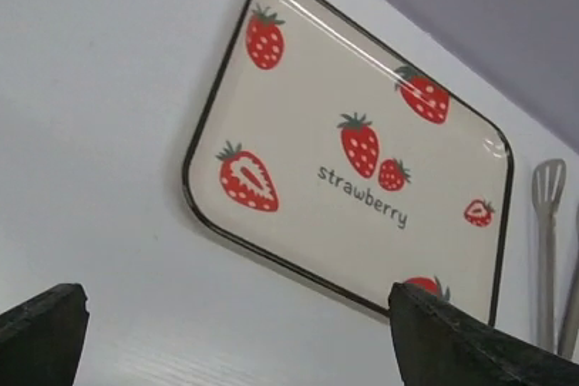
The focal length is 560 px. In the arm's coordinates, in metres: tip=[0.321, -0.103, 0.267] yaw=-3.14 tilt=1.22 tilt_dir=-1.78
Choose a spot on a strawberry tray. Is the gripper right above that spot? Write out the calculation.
Strawberry tray: at (335, 161)
Going straight down, the gripper lands at: (56, 353)
Error right in the image ≈ 0.229 m
Error up in the image ≈ 0.179 m
Image right, in the arm's axes = (cos(yaw), sin(yaw)) = (cos(-3.14), sin(-3.14)) = (-1.000, -0.002)
Image up, in the arm's axes = (-sin(yaw), cos(yaw)) = (0.002, -1.000)
Move = error right × image right + error up × image up = 0.229 × (-1.000, -0.002) + 0.179 × (0.002, -1.000) = (-0.229, -0.179) m
New position = tip + move = (0.321, -0.103) + (-0.229, -0.179) = (0.092, -0.282) m
Length of the move = √((-0.229)² + (-0.179)²) = 0.291 m
Lined up (within 0.02 m)? 0.291 ≥ 0.02, so no
